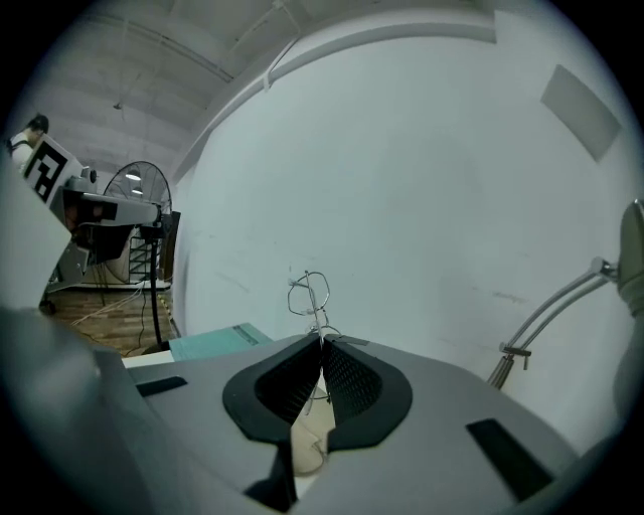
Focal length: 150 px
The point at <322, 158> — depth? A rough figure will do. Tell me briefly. I'd estimate 36 cm.
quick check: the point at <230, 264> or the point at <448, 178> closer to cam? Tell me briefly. Closer: the point at <448, 178>
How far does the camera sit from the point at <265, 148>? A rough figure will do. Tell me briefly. Roughly 49 cm.
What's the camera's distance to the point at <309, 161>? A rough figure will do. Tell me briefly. 38 cm or so.
